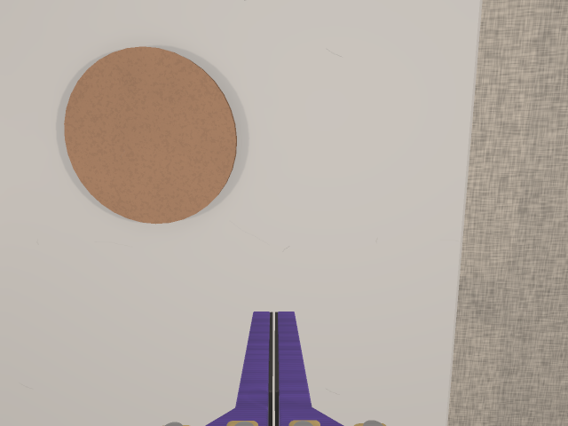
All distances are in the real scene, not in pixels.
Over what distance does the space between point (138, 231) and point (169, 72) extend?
9.8 centimetres

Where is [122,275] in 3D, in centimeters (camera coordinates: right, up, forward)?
(-10.4, -4.0, 27.1)

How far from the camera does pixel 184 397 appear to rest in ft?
0.95

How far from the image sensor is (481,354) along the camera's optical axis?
1.17 m

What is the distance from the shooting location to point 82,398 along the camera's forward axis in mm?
295

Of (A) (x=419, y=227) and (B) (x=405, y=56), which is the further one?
(A) (x=419, y=227)

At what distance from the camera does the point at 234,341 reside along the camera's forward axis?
27.8cm

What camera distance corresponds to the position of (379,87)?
9.22 inches

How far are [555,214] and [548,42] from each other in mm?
416

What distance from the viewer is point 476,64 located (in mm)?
229

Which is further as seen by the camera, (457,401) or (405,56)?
(457,401)

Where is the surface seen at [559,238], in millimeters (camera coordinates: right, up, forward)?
(708, -65, 1079)

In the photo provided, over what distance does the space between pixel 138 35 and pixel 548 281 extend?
1203 mm

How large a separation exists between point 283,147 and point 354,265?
0.278 feet

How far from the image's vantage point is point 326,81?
9.25 inches

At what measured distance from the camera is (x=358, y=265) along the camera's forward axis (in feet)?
0.85

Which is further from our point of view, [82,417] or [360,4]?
[82,417]
